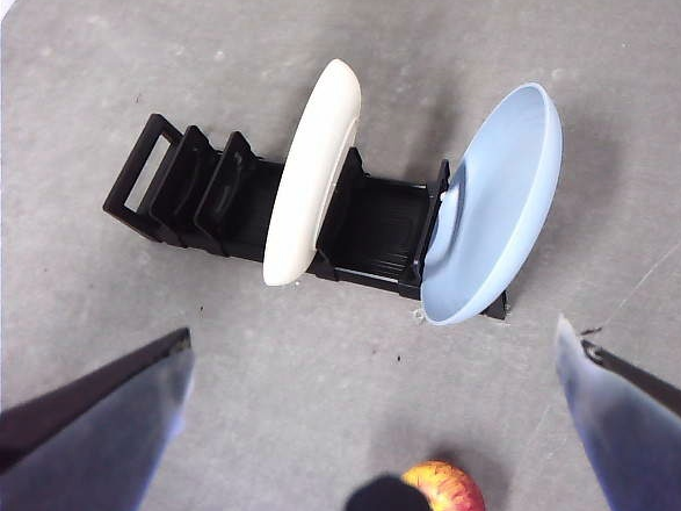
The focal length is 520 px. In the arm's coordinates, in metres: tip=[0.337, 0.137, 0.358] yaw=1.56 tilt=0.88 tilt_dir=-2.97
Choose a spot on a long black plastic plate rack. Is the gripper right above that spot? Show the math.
Long black plastic plate rack: at (377, 228)
Where the gripper would land: (462, 466)
Offset right in the image ≈ -0.070 m
Offset up in the image ≈ 0.220 m
Image right, in the arm's axes = (cos(yaw), sin(yaw)) = (cos(1.56), sin(1.56)) = (0.011, 1.000)
Image up, in the arm's axes = (-sin(yaw), cos(yaw)) = (-1.000, 0.011)
Move = offset right * image right + offset up * image up = -0.070 * (0.011, 1.000) + 0.220 * (-1.000, 0.011) = (-0.221, -0.068) m
New position = tip + move = (0.337, 0.137) + (-0.221, -0.068) = (0.116, 0.069) m
Length of the move = sqrt((-0.221)^2 + (-0.068)^2) = 0.231 m
Lined up (within 0.02 m)? 0.231 >= 0.02, so no
